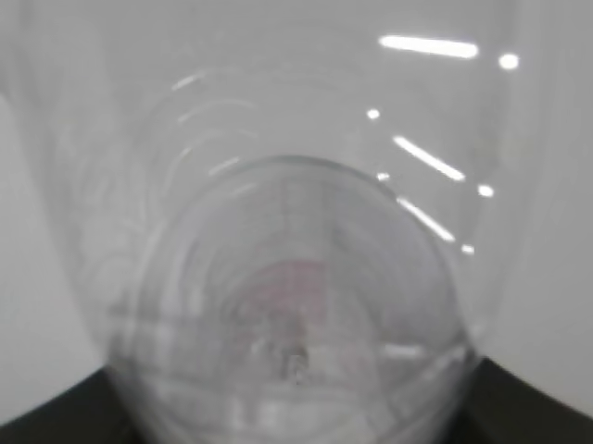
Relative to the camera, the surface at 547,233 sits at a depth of 0.318 m.
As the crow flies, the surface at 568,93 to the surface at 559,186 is 0.068 m.
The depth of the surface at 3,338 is 0.304 m.
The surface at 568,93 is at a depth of 0.328 m.
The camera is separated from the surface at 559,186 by 0.321 m.
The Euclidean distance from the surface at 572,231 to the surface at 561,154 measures 0.055 m.
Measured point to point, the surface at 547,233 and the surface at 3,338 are 0.375 m apart.
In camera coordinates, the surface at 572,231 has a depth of 0.317 m.
